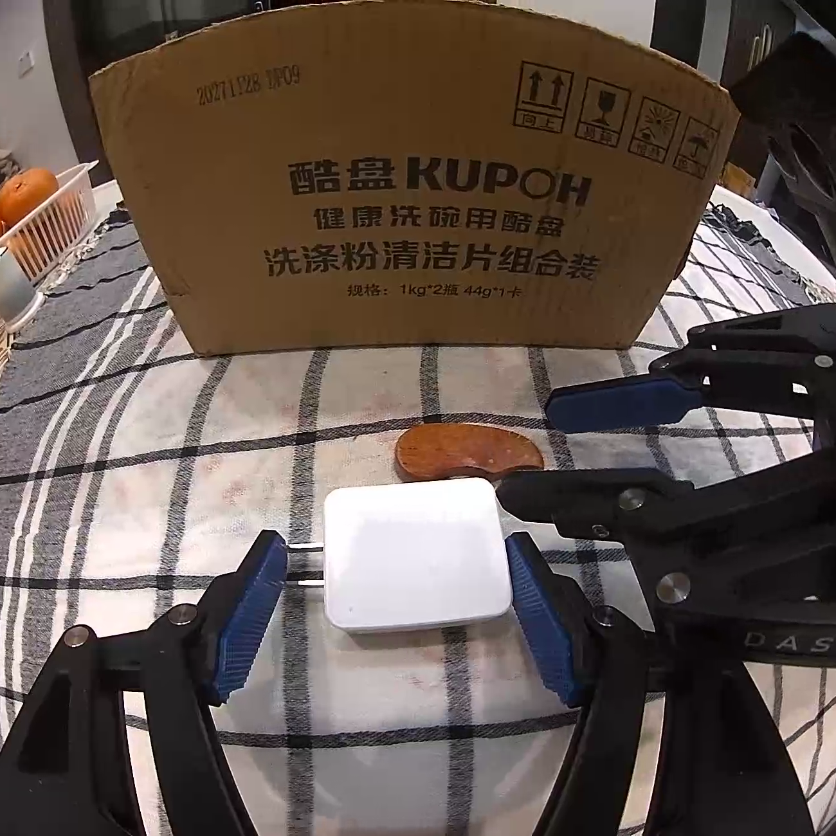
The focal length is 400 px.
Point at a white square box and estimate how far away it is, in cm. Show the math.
Pixel: (414, 555)
Edges: (324, 562), (504, 549)
Span in the image = √((504 - 324)² + (562 - 549)²) = 180 px
True span ≈ 5.3 cm
Distance from the camera = focal length · true span / span in the image = 400 · 5.3 / 180 = 11.8 cm
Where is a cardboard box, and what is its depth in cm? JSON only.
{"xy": [417, 170], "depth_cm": 10.6}
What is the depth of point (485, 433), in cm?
14.5
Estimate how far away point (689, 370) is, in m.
0.105
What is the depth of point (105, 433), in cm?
16.0
